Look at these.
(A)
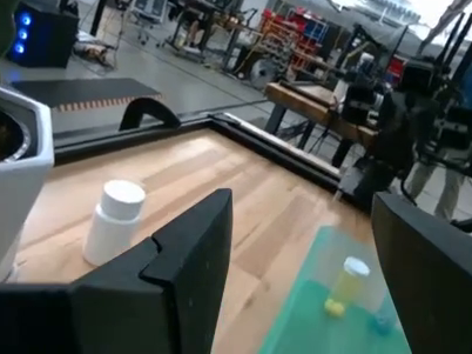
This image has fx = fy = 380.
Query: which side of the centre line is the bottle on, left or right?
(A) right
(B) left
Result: A
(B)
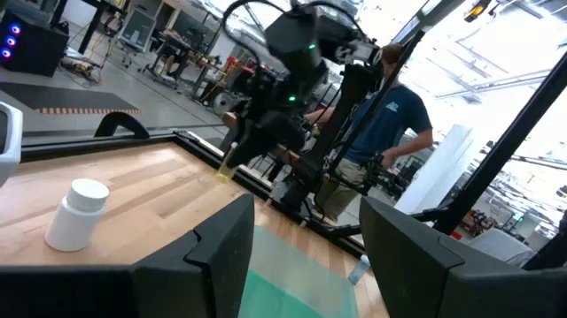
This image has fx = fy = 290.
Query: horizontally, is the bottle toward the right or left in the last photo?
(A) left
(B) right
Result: A
